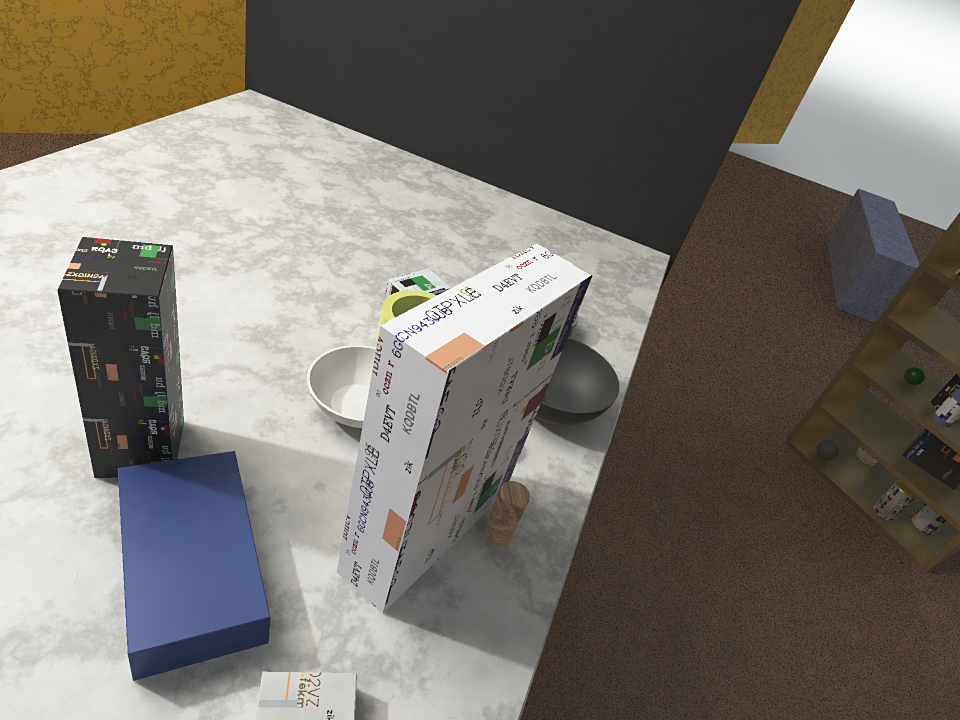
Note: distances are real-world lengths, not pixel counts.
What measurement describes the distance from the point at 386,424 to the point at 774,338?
2626 millimetres

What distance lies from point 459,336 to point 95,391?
0.327 m

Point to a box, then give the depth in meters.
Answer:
[124, 351], 0.523 meters

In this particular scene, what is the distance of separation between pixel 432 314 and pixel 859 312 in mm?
3187

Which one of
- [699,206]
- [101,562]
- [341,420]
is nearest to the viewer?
[101,562]

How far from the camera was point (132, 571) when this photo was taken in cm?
50.7

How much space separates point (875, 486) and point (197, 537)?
7.205ft

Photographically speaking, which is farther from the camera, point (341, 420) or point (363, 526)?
point (341, 420)

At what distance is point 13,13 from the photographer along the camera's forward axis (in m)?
2.333

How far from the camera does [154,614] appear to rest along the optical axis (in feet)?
1.595

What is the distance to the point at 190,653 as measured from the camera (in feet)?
1.617

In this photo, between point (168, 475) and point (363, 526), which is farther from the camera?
point (168, 475)

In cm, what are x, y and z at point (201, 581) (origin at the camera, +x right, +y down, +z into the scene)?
(-21.7, 17.3, 51.3)

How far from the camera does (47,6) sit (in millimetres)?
2368

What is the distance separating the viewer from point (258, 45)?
4.377 ft

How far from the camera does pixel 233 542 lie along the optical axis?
545mm

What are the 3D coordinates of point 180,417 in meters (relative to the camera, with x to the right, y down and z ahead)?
(-0.297, 0.057, 0.652)

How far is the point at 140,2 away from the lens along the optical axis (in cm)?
249.6
